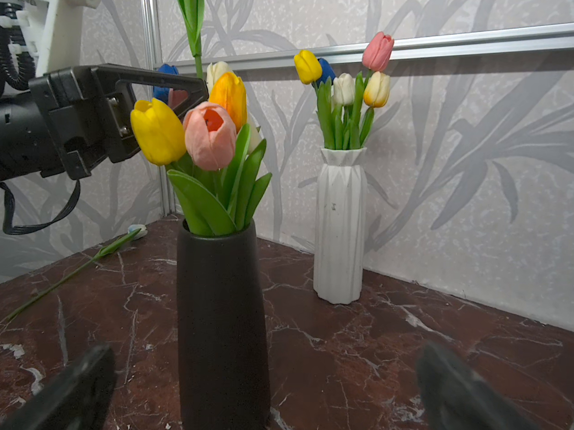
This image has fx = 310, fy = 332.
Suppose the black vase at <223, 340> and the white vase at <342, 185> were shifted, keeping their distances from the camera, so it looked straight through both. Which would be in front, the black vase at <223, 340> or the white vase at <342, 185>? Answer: The black vase.
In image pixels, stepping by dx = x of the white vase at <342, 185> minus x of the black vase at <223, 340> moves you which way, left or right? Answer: Right.
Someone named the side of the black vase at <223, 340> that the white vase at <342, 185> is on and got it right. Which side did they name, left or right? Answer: Right.
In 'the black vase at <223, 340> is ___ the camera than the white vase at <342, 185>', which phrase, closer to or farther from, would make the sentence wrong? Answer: Farther from.
